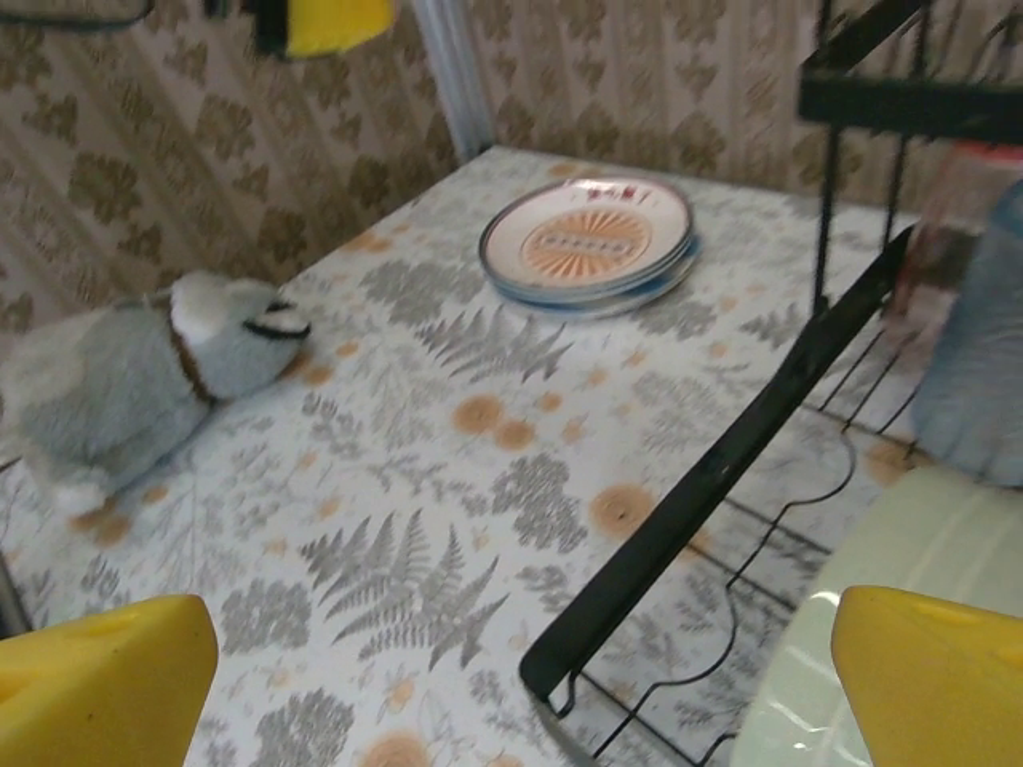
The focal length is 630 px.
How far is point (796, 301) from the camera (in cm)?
50.3
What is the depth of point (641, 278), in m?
0.519
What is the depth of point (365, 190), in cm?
83.9
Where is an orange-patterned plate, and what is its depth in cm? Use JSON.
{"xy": [577, 238], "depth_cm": 60.4}
